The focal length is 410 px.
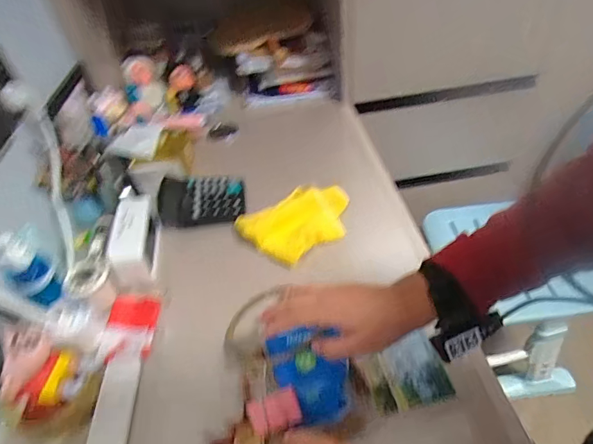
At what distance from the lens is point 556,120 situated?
1047 millimetres

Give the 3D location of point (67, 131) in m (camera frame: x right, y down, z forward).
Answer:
(-0.419, -0.165, 0.753)

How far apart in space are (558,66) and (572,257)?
80.4 cm

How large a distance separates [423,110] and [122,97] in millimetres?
676

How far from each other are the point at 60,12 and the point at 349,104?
65.7 cm

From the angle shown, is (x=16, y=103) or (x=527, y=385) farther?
(x=527, y=385)

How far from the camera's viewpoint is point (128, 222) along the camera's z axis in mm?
580

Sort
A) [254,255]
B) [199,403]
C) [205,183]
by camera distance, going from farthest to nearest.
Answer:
[205,183]
[254,255]
[199,403]

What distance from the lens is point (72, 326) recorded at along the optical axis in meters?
0.51

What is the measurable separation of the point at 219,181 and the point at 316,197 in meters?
0.18

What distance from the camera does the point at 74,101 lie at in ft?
2.35

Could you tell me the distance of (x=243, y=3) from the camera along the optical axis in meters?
1.00

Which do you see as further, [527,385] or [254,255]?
[527,385]

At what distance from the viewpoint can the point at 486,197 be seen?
45.77 inches

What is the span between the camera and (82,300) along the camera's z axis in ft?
1.78

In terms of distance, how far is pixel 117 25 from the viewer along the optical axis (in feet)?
3.00

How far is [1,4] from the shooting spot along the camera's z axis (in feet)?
2.38

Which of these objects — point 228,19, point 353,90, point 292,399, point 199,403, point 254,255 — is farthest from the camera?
point 228,19

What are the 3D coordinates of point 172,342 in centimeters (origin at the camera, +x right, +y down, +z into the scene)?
(-16.2, 15.8, 54.1)

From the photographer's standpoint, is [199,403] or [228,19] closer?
[199,403]

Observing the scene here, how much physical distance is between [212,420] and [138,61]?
28.63 inches

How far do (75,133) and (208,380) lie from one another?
1.718ft

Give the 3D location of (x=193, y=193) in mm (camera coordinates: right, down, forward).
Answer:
(-178, -49, 712)
